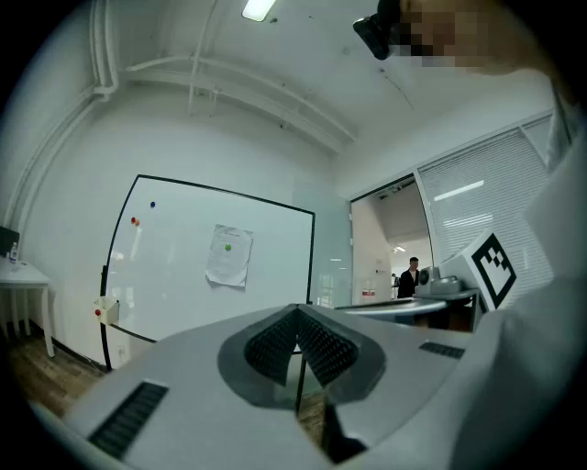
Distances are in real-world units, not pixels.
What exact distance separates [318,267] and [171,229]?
4.080 ft

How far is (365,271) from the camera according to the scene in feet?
5.789

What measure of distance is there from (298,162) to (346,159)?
2.659ft

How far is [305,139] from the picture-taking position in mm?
2104

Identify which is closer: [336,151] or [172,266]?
[172,266]

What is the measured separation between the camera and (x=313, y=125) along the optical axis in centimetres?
173.3

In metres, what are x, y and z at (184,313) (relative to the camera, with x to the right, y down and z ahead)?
(-0.536, 0.388, 0.519)

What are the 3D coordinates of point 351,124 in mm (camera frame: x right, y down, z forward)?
(923, -1772, 1783)

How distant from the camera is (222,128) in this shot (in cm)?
136.1

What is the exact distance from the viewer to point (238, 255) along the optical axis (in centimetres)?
67.9

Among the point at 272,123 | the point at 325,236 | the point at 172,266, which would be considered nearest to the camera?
the point at 172,266

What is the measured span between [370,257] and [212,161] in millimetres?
2365

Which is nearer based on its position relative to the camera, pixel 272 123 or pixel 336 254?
pixel 336 254

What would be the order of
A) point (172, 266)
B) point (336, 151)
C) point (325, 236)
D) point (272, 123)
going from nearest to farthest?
1. point (172, 266)
2. point (325, 236)
3. point (272, 123)
4. point (336, 151)

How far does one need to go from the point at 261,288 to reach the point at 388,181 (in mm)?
1717

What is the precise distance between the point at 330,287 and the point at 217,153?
191.5 cm

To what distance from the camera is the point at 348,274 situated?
1.553 meters

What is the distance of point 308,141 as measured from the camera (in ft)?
6.963

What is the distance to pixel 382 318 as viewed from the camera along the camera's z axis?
9.9cm

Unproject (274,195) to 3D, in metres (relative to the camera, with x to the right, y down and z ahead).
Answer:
(-0.225, -0.445, 1.554)

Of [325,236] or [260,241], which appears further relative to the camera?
[325,236]

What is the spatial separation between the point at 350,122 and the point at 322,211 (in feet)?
5.374

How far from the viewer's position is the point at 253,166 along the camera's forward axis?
149.5cm
